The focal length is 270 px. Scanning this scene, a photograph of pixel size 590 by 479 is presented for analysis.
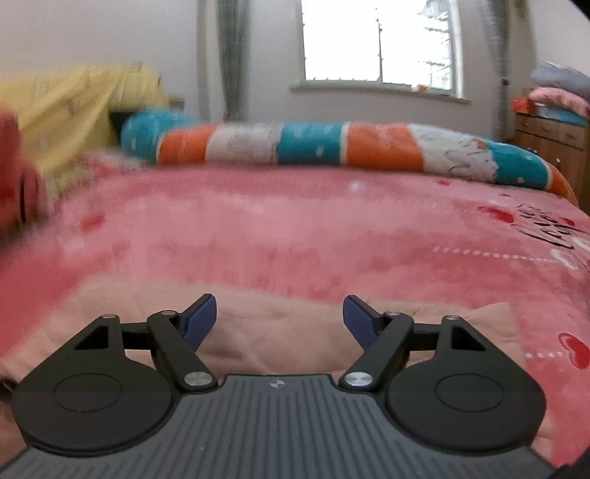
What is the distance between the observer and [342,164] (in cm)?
79.9

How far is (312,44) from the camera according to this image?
187.9cm

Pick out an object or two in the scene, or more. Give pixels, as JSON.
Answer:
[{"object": "wooden dresser", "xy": [549, 136]}]

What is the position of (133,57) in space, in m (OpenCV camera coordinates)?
(-0.999, -1.179, 1.200)

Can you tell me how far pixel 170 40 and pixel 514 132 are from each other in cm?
269.7

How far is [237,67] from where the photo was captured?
1.89 meters

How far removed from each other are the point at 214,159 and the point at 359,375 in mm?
926

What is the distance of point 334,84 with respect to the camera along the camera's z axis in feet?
6.25

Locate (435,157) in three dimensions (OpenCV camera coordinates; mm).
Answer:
(421, -267, 723)

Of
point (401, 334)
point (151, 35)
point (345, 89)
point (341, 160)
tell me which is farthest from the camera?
point (345, 89)

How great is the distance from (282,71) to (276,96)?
230 mm

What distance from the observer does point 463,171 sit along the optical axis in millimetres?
695

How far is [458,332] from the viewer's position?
0.258ft

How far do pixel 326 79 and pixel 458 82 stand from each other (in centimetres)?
111.5

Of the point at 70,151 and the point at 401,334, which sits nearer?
the point at 401,334

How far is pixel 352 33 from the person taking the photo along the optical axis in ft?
5.82

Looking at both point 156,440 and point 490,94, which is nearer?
point 156,440

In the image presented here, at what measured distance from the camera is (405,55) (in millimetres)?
1755
